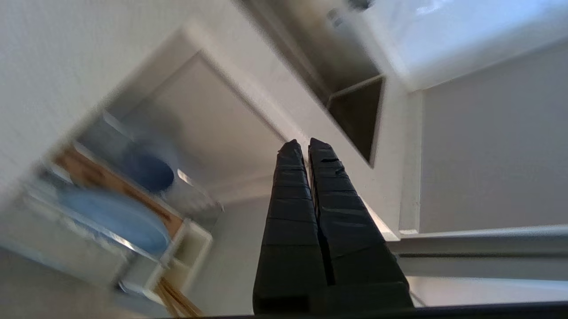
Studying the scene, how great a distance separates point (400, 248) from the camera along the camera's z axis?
0.76m

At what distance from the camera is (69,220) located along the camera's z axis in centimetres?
53.8

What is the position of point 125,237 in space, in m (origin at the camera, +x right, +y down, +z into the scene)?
(-0.304, 0.145, 0.554)

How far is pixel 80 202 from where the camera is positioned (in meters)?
0.51

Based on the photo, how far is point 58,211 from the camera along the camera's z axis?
529 millimetres

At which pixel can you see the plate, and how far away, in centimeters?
(115, 217), 52.6 centimeters

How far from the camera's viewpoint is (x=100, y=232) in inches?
21.62

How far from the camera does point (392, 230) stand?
70.2 centimetres

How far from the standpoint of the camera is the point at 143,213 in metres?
0.52

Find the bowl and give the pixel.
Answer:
(149, 172)

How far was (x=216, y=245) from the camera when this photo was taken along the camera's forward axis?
2.303ft

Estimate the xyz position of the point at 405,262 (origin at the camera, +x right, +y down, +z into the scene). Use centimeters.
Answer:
(31.4, 25.6, 72.8)
